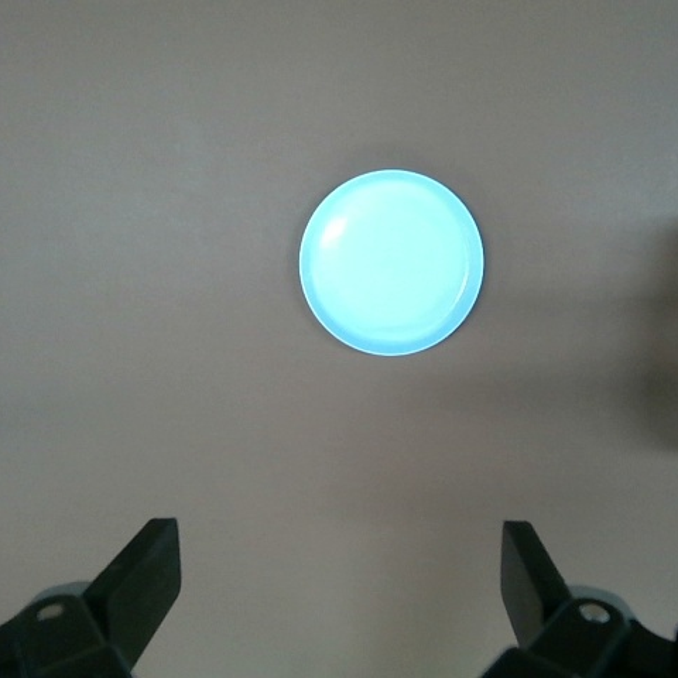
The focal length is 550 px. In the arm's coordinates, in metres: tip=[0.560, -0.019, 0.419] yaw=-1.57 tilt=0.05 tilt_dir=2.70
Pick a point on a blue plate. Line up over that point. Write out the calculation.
Blue plate: pixel (390, 246)
Going straight down, the gripper lands at: (372, 354)
Error right in the picture ≈ 0.021 m
Error up in the picture ≈ 0.109 m
Picture right, in the arm's axes = (cos(yaw), sin(yaw)) = (cos(-1.57), sin(-1.57)) = (0.001, -1.000)
Picture up, in the arm's axes = (-sin(yaw), cos(yaw)) = (1.000, 0.001)
Move = error right × picture right + error up × picture up = 0.021 × (0.001, -1.000) + 0.109 × (1.000, 0.001) = (0.109, -0.021) m
New position = tip + move = (0.560, -0.019) + (0.109, -0.021) = (0.669, -0.040) m
Length of the move = √(0.109² + (-0.021)²) = 0.111 m
Lined up before the move (within 0.02 m)? 0.111 ≥ 0.02, so no
